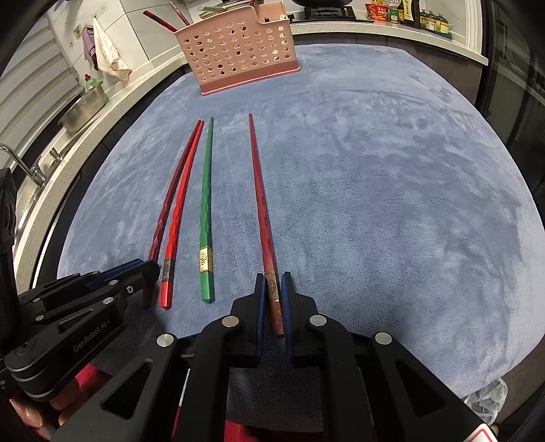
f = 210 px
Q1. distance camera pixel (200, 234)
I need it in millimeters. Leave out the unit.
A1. 155

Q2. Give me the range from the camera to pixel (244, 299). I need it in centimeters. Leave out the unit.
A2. 9.6

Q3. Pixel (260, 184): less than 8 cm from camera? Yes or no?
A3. no

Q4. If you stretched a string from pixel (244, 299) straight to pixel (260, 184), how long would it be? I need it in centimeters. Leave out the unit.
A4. 10.0

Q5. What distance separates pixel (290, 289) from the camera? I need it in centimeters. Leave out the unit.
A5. 10.4

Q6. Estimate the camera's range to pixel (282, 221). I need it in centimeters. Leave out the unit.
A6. 14.9

